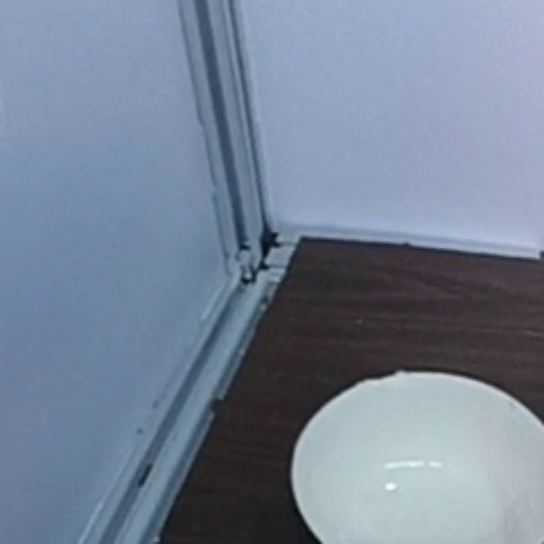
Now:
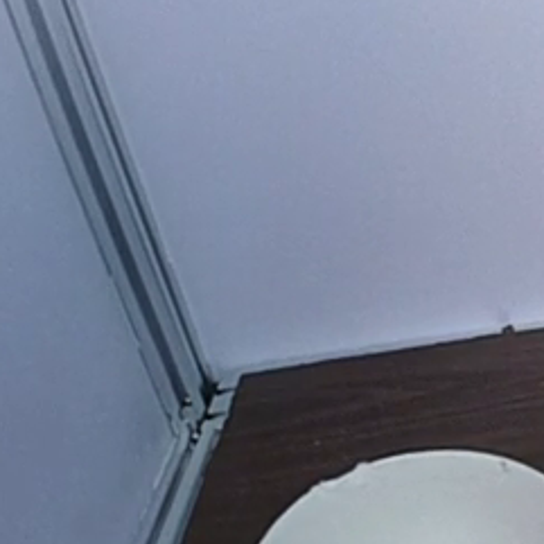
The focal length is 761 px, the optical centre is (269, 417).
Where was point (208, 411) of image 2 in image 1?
[265, 262]
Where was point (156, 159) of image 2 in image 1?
[265, 27]
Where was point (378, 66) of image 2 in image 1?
out of view
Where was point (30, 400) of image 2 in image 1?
[119, 238]
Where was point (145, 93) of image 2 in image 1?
out of view
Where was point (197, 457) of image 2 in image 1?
[248, 302]
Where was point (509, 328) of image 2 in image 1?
out of view
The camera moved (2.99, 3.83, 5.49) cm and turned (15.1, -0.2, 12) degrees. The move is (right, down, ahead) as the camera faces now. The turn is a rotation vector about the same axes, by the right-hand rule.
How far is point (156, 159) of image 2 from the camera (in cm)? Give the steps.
Same point in image 1: (265, 27)
Lens distortion: too large to triangulate
Depth by eye: about 46.4 cm
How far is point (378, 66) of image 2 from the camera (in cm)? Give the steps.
Same point in image 1: out of view, so can't triangulate
Depth by eye: about 41.1 cm
